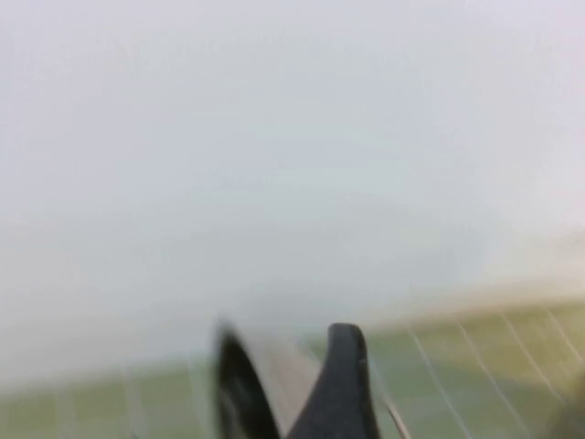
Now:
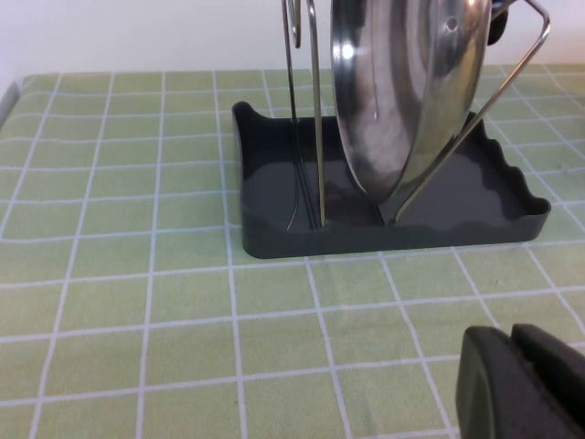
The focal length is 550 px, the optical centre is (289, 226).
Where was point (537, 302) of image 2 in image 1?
out of view
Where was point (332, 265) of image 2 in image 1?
out of view
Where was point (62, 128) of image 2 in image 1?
out of view
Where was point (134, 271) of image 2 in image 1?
out of view
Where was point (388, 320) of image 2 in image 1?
out of view
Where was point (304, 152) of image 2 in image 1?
out of view
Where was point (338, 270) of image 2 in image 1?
out of view
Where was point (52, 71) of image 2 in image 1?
out of view
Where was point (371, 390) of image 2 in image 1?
out of view
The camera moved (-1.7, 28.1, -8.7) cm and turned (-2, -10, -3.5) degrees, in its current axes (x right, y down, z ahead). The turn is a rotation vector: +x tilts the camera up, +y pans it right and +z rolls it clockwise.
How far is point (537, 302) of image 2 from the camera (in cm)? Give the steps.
In image 1: out of view, so can't triangulate
Depth by eye ≈ 34.2 cm
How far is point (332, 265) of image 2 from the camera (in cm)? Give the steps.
In image 1: out of view, so can't triangulate
Depth by eye ≈ 36.2 cm
